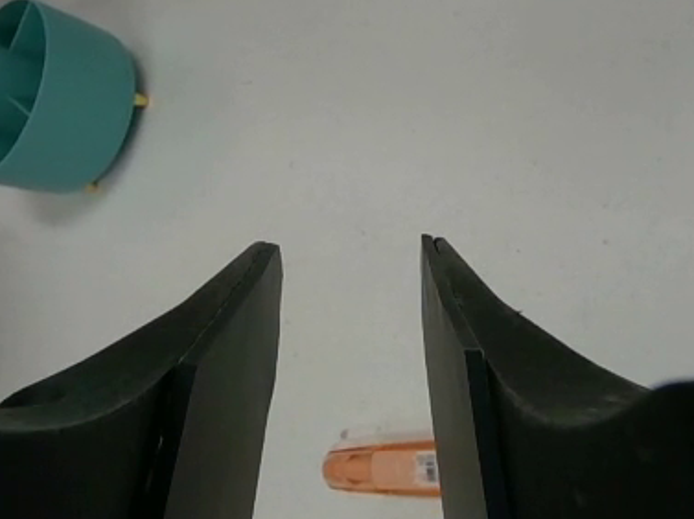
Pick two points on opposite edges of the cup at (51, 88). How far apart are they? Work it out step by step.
True size: about 13.8 cm
Edges: (12, 187), (79, 20)
Size in pixels = sqrt((79 - 12)^2 + (187 - 20)^2) = 180 px
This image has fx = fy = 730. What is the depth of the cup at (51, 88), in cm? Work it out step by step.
Depth = focal length * true size / size in pixels = 730 * 13.8 / 180 = 56.0 cm
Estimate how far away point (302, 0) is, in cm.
51.3
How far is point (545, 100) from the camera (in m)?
0.383
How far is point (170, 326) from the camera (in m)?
0.097
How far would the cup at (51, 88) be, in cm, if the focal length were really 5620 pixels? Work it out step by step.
Depth = focal length * true size / size in pixels = 5620 * 13.8 / 180 = 430.9 cm
